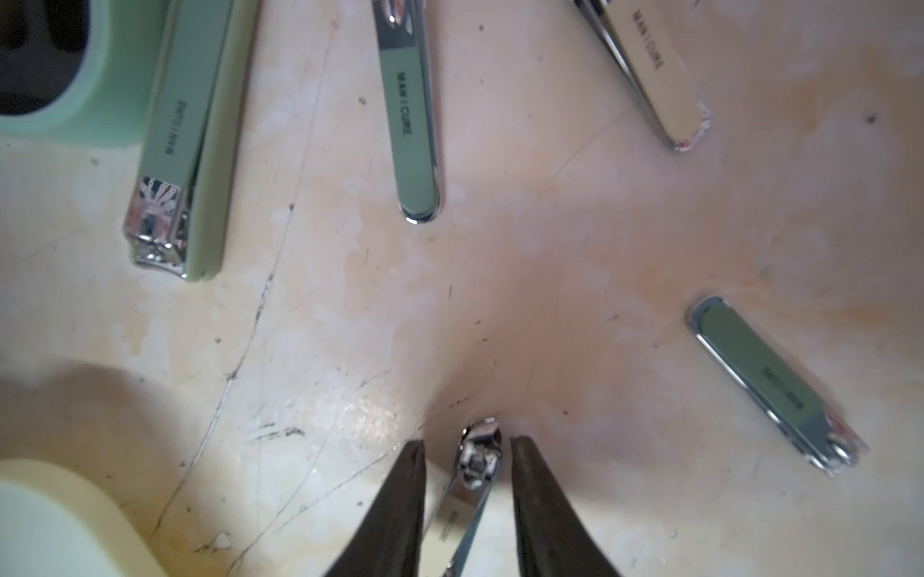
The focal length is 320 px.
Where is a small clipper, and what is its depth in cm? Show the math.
Position in the image: (823, 437)
Endpoints: (756, 402), (791, 369)
Size in pixels = √((791 − 756)² + (402 − 369)²) = 48 px
Real size ≈ 1.3 cm
Distance from the camera = focal length × real size / size in pixels = 320 × 1.3 / 48 = 8.7 cm
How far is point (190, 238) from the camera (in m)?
0.09
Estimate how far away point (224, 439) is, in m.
0.11
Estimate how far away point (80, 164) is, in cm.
10.1
